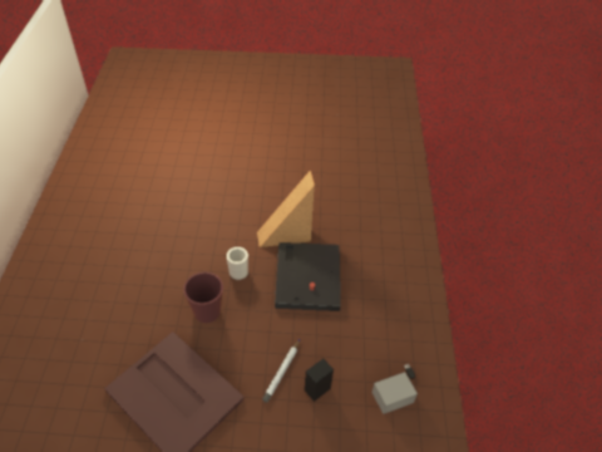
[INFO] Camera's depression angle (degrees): 49
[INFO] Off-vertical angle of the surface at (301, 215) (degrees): 0
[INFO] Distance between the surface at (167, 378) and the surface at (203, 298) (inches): 6.6
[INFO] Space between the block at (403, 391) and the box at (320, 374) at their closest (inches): 2.7
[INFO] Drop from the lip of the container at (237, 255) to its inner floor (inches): 1.7
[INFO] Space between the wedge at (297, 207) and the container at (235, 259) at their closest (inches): 2.2
